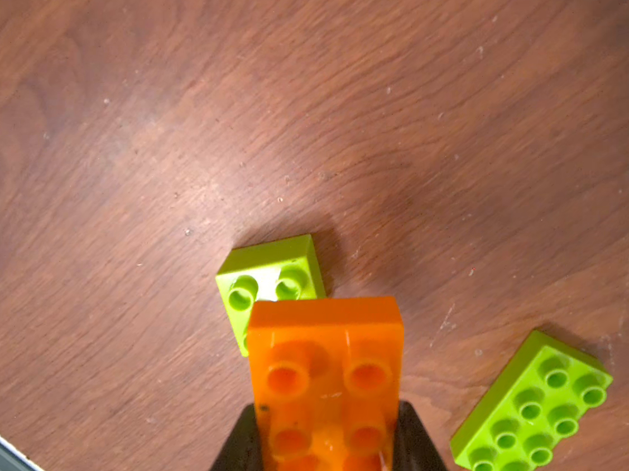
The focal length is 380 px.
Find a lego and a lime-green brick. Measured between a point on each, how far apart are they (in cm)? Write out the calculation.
Lego: pixel (270, 271), depth ~ 12.6 cm
Lime-green brick: pixel (553, 383), depth ~ 14.0 cm
Offset across the image ~ 11.1 cm
Depth offset = 14.0 - 12.6 = 1.4 cm
Straight-line distance = sqrt(offset across the image**2 + depth offset**2) = sqrt(11.1**2 + 1.4**2) = 11.2 cm
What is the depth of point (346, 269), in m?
0.14
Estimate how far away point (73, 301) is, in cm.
15.4
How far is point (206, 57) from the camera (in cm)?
12.3
